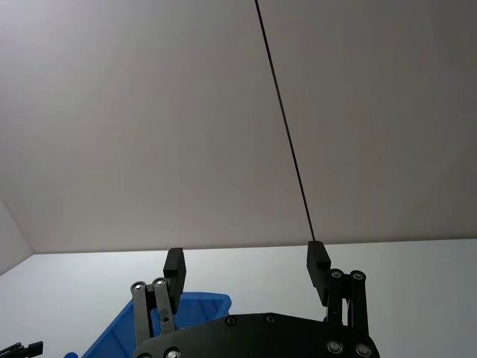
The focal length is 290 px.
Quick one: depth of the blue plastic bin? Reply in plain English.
The camera depth at the blue plastic bin is 42.7 centimetres.

